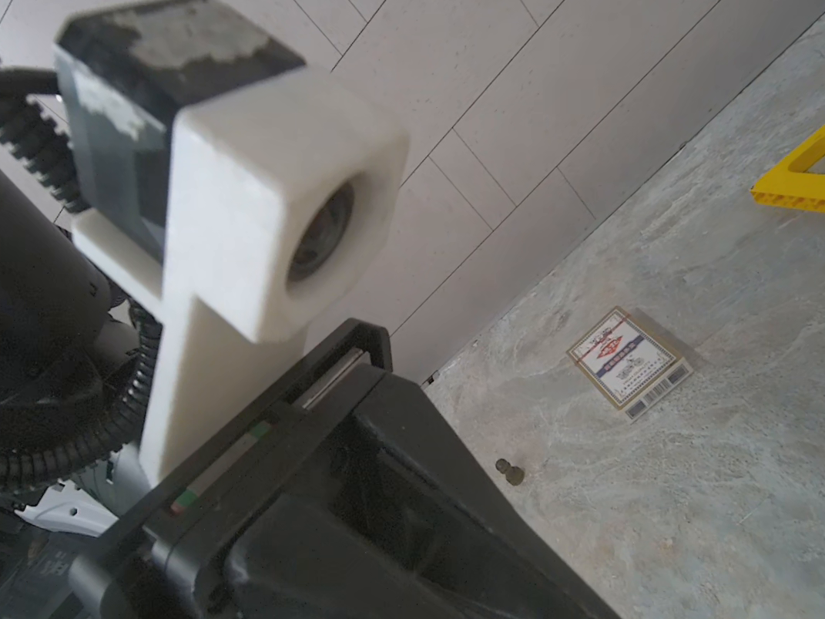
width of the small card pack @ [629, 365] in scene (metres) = 0.086
